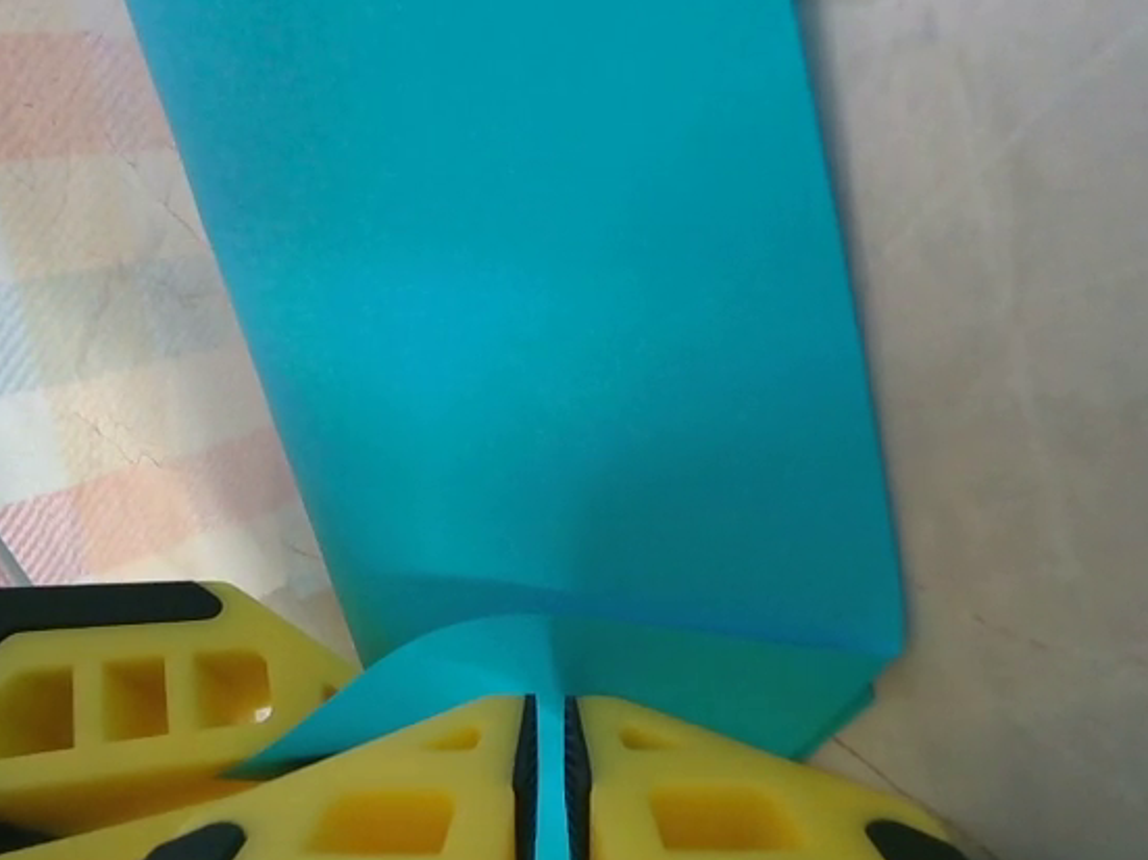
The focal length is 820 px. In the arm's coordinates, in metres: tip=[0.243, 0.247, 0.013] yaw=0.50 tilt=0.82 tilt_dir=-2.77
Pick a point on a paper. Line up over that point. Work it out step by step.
Paper: pixel (548, 280)
Where the gripper would land: (569, 724)
Gap right in the picture ≈ -0.002 m
Gap up in the picture ≈ 0.051 m
Picture right, in the arm's axes = (cos(yaw), sin(yaw)) = (cos(0.50), sin(0.50)) = (0.878, 0.479)
Picture up, in the arm's axes = (-sin(yaw), cos(yaw)) = (-0.479, 0.878)
Move = gap right × picture right + gap up × picture up = -0.002 × (0.878, 0.479) + 0.051 × (-0.479, 0.878) = (-0.026, 0.044) m
Goal = tip + move = (0.243, 0.247) + (-0.026, 0.044) = (0.217, 0.291) m
Distance to move = √((-0.026)² + 0.044²) = 0.051 m
Lined up to begin with (within 0.02 m)? 0.051 ≥ 0.02, so no
